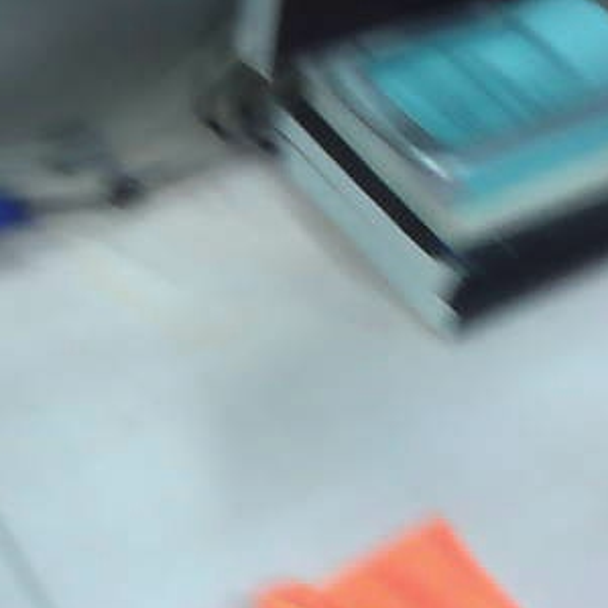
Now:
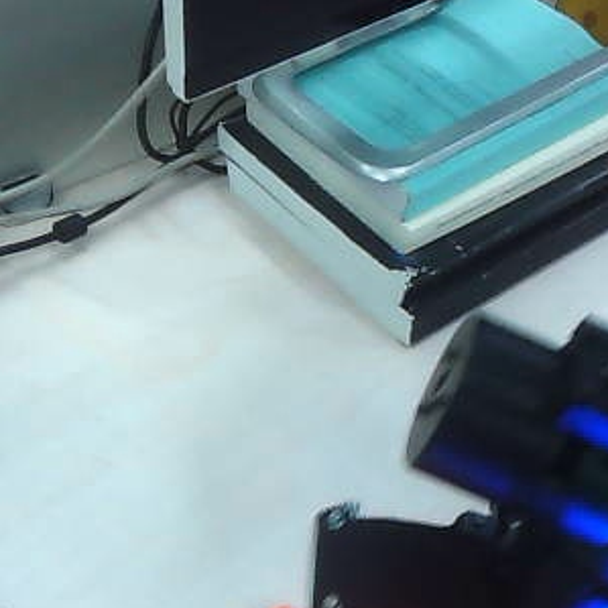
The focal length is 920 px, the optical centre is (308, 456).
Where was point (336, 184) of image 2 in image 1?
[391, 172]
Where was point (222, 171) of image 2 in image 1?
[274, 149]
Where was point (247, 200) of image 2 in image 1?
[298, 180]
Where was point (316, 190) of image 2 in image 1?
[370, 177]
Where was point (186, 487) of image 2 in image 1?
[214, 455]
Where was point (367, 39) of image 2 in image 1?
[435, 34]
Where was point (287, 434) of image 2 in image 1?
[319, 414]
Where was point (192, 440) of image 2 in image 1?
[224, 410]
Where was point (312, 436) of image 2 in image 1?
[343, 419]
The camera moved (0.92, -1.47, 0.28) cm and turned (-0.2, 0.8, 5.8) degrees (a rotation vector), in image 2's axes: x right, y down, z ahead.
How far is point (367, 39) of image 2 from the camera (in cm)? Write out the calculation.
Same point in image 1: (435, 34)
Lens distortion: small
Without the rotation = (435, 34) rotated by (0.2, -0.8, -5.8) degrees = (379, 21)
Shift in y = 21 - 39 = -18 px
Pixels from centre = 21 - 456 = -435 px
Depth = (focal length · move down - pixels from centre · move ahead) / shift = (920 · (-1.47) - (-435) · 0.28) / (-18) = (-1352.4 - (-121.8)) / (-18) = -1230.6 / (-18) = 68.4 cm
